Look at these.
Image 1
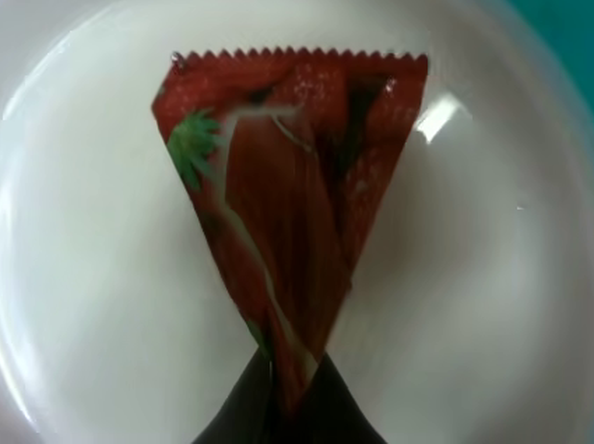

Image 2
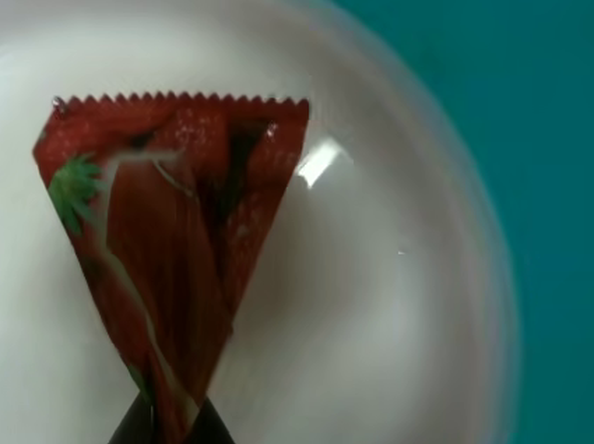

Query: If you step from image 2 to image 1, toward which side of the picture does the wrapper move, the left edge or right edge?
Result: right edge
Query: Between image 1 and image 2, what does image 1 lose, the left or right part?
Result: right
